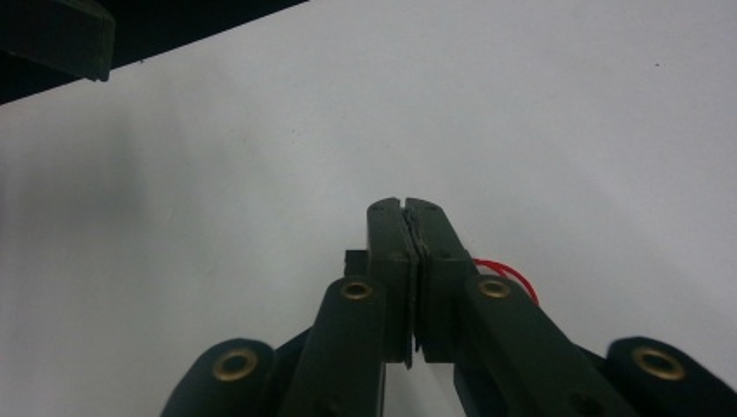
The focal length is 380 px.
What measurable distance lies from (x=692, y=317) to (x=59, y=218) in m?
0.223

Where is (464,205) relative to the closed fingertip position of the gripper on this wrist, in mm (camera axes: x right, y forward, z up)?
(26, 23, 7)

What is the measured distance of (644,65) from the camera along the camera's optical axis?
16.3 centimetres

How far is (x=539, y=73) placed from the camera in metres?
0.167

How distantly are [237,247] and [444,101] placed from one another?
0.104 meters

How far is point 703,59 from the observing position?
161 millimetres

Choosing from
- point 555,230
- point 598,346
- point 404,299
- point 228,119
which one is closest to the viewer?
point 404,299

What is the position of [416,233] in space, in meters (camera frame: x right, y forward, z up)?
(0.011, 0.083, -0.006)

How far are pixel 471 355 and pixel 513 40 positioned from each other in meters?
0.164

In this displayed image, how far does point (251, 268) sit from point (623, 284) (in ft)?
0.392

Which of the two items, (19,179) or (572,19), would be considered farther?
(572,19)

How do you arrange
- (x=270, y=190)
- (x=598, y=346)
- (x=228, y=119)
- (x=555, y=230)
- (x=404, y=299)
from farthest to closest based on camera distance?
(x=228, y=119), (x=270, y=190), (x=555, y=230), (x=598, y=346), (x=404, y=299)

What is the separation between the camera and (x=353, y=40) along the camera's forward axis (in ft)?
0.628

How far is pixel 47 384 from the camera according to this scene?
4.58 inches

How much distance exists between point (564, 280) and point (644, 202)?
0.043 metres

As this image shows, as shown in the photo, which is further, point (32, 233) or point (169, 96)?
point (169, 96)

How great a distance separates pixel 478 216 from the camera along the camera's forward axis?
13.2 cm

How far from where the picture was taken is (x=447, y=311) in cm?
7.4

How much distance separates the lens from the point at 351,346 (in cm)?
5.6

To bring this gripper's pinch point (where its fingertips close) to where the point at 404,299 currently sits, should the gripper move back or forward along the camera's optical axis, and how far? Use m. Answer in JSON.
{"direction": "back", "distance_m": 0.034}

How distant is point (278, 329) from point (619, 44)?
0.623 feet

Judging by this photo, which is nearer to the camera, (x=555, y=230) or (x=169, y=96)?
(x=555, y=230)

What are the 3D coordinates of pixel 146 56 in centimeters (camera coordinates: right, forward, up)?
(-11.9, 20.2, 8.2)

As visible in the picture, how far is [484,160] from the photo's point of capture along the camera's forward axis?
145mm

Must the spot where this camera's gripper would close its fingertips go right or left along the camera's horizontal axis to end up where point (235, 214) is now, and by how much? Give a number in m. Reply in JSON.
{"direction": "left", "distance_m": 0.059}

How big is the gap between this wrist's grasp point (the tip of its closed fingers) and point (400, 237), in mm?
30

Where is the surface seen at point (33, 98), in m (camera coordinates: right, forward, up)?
(-0.171, 0.192, 0.056)
